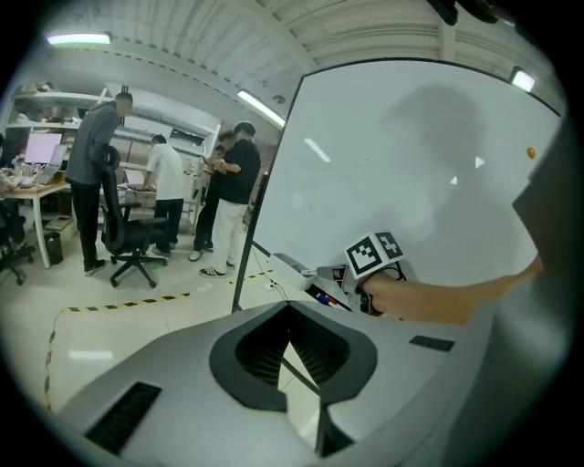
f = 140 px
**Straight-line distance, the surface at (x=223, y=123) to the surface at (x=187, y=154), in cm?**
146.0 cm

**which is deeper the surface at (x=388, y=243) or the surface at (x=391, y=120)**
The surface at (x=391, y=120)

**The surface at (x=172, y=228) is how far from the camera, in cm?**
144.5 cm

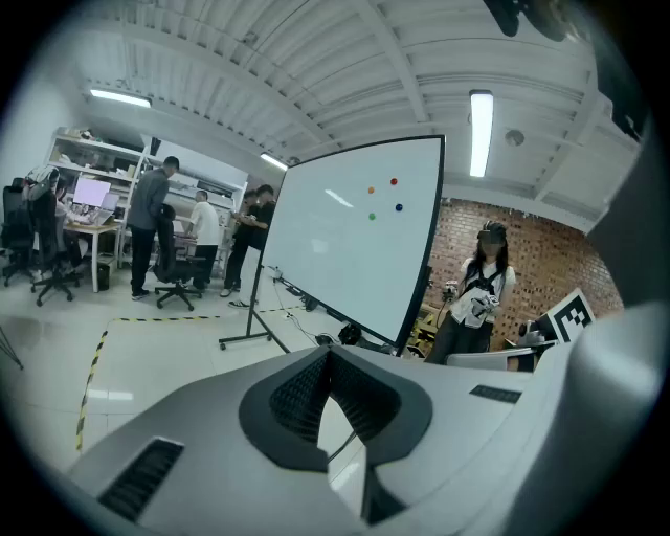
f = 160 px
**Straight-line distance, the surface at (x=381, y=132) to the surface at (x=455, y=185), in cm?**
199.6 cm

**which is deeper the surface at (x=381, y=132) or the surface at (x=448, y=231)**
The surface at (x=448, y=231)

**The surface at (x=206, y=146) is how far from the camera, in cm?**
228.1 cm

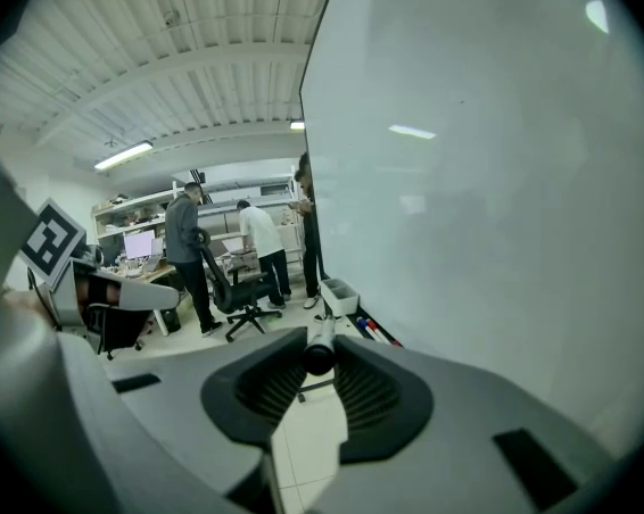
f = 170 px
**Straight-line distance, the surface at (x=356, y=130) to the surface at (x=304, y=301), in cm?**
219.3 cm

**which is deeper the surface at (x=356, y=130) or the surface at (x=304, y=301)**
The surface at (x=304, y=301)

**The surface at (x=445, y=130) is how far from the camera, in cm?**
13.3 cm

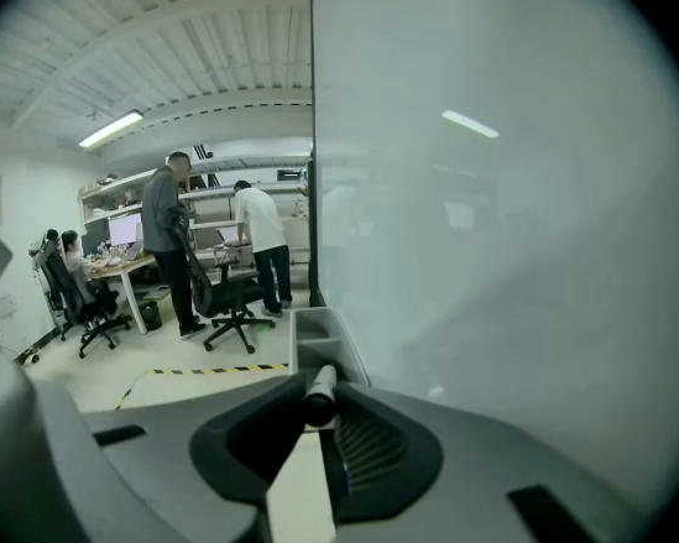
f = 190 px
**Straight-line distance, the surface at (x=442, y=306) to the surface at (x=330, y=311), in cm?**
20.9 cm

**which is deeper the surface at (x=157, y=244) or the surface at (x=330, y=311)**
The surface at (x=157, y=244)

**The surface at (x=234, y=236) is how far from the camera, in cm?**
193.7 cm

